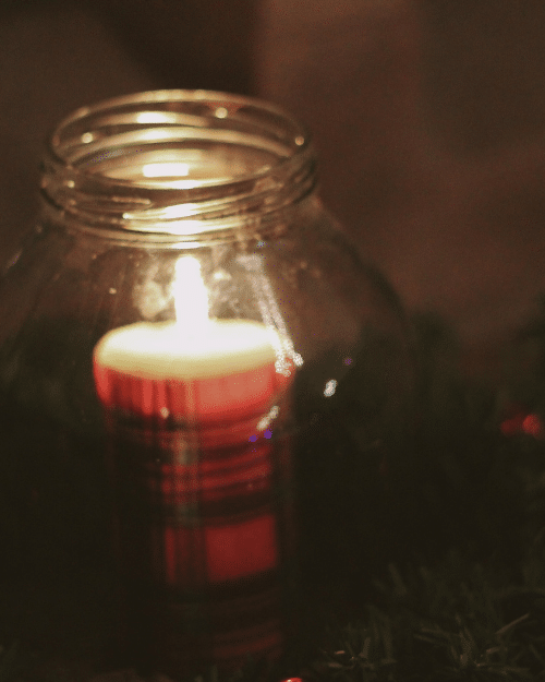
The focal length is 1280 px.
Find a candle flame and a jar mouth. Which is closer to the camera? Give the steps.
Candle flame: pixel (190, 295), depth ≈ 44.8 cm
Jar mouth: pixel (177, 164), depth ≈ 51.3 cm
Depths: 44.8 < 51.3
Closer: candle flame
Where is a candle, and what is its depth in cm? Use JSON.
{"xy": [198, 476], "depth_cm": 42.9}
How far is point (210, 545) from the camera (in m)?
0.43
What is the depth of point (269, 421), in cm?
43.8
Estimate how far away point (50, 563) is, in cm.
48.9
